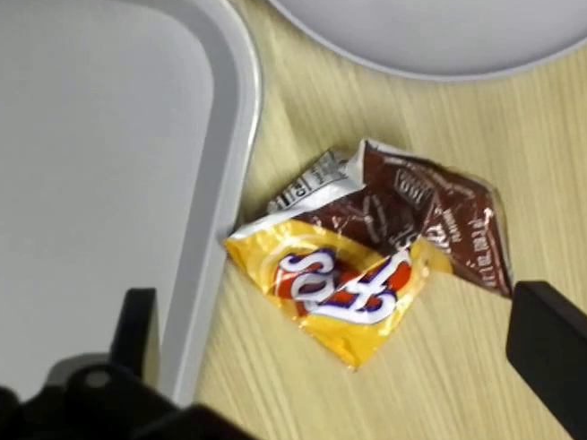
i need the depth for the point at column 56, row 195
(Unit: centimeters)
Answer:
Estimated at 29.5 cm.
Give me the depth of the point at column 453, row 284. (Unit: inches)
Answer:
Estimated at 14.9 in.
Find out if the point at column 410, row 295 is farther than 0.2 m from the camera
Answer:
yes
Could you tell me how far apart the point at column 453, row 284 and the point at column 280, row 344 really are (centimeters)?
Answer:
Straight line: 10.3 cm.
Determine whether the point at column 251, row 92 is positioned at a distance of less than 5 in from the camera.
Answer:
no
